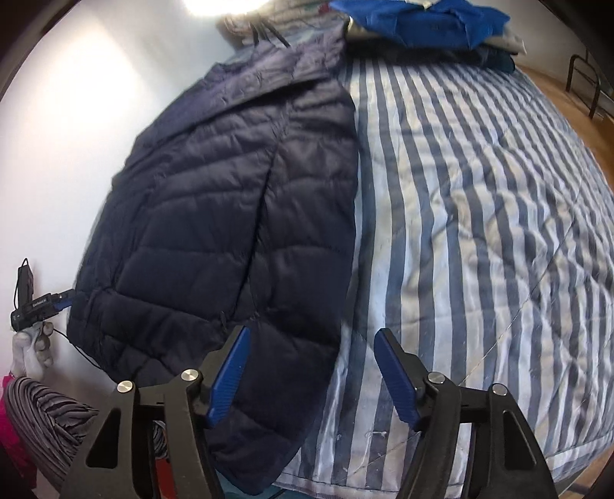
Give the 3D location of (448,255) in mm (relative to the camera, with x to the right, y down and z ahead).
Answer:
(91, -7, 136)

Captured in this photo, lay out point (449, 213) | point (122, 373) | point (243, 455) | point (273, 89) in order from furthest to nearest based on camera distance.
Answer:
point (273, 89) → point (122, 373) → point (449, 213) → point (243, 455)

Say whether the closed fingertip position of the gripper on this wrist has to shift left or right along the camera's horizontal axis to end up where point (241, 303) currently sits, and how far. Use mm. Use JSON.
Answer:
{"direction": "left", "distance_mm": 49}

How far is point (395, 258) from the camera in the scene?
0.486ft

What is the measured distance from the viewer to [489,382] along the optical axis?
0.316 feet

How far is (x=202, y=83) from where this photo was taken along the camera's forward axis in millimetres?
415

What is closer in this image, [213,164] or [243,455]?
[243,455]

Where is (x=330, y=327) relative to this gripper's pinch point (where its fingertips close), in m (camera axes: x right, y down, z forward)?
(0.011, 0.000, 0.004)

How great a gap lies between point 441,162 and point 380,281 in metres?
0.116

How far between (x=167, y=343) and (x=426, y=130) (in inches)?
12.28

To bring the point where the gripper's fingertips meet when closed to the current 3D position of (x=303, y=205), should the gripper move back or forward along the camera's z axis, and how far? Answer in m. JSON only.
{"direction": "forward", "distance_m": 0.037}

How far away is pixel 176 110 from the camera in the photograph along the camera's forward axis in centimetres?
39.6

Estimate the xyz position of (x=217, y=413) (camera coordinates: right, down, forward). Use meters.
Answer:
(-0.031, 0.049, 0.062)

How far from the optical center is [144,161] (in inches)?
13.36

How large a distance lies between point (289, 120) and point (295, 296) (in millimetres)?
191

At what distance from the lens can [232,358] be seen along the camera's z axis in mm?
88

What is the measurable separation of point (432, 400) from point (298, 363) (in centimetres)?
8.5

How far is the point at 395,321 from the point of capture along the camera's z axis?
0.446 feet

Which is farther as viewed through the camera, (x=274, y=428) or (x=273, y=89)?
(x=273, y=89)

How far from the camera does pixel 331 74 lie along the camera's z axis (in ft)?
0.806

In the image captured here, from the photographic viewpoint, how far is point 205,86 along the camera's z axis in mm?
406

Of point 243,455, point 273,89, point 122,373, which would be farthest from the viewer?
point 273,89

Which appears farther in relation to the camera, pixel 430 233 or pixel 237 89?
pixel 237 89

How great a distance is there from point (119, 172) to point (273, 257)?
540 millimetres

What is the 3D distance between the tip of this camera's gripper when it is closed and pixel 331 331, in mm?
13

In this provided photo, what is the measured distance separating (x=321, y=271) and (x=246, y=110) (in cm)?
27.3

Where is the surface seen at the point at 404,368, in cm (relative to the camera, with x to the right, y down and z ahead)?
(3.7, 4.1, 8.0)
